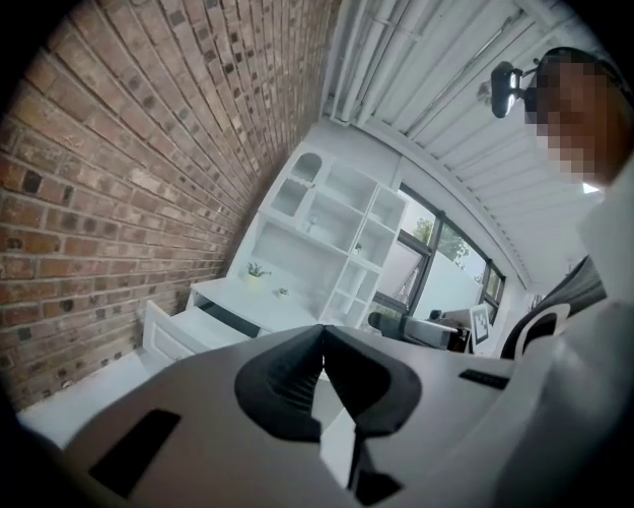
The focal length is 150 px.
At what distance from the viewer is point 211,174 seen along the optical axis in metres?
0.563

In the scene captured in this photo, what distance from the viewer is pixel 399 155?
1.513 metres

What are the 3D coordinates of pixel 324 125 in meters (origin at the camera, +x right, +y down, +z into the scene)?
(0.074, -1.442, 1.417)

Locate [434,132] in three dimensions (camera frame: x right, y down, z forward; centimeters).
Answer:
(127.9, -133.1, 114.7)

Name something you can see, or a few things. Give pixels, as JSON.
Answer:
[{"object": "drawer", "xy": [182, 332]}]

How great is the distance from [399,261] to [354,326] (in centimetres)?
120.0

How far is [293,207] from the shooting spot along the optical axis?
3.354 feet

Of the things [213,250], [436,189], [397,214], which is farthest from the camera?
[436,189]

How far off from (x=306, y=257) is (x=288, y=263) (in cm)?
16.0

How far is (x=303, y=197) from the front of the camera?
1.007 meters

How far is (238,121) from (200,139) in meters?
0.221

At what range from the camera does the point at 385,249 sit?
112.2cm

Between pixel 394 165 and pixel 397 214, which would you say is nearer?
pixel 397 214

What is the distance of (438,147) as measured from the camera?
1.291 m

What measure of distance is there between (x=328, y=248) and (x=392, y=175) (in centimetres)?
117.1

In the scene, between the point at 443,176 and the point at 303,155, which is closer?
the point at 303,155

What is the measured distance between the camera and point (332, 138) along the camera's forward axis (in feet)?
4.657

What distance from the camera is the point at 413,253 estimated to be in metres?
1.840
